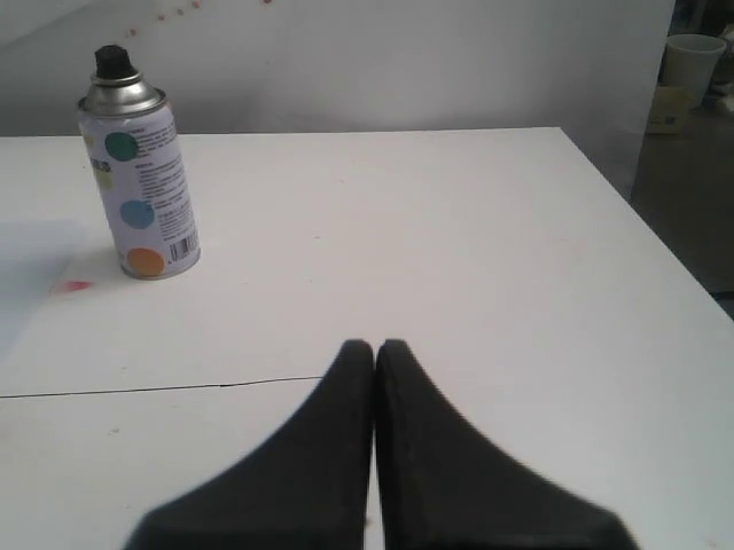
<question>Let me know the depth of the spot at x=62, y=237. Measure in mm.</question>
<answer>492 mm</answer>
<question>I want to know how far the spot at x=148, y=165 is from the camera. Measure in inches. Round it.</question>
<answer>15 in</answer>
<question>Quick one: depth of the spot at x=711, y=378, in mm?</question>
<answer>368 mm</answer>
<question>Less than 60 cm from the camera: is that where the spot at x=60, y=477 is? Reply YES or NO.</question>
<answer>YES</answer>
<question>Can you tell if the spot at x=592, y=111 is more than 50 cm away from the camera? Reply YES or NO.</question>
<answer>YES</answer>
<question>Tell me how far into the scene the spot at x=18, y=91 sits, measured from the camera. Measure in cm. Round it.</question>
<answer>70 cm</answer>
